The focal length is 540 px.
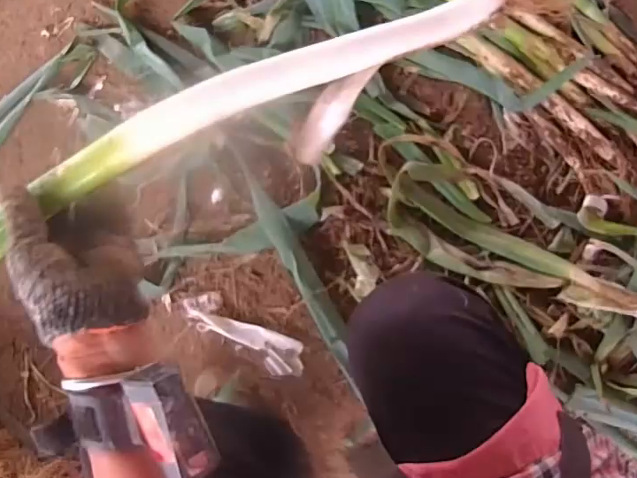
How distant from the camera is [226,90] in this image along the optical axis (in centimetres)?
30.7

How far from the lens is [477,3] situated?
30.2cm

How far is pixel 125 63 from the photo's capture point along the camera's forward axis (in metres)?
0.909

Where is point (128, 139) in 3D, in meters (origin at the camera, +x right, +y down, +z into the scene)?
(-0.113, -0.059, 0.307)

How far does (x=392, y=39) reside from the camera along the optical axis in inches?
11.94

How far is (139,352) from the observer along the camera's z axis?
0.300 meters

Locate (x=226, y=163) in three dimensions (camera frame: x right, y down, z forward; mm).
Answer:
(-143, -117, 835)

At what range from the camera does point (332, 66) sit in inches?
12.02

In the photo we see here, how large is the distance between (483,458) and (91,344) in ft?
0.904

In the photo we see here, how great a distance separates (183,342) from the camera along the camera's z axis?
0.780 meters

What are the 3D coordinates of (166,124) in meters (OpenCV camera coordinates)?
(-0.090, -0.067, 0.307)

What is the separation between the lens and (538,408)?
374mm

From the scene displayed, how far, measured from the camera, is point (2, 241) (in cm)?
30.9

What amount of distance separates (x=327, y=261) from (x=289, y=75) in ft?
1.634
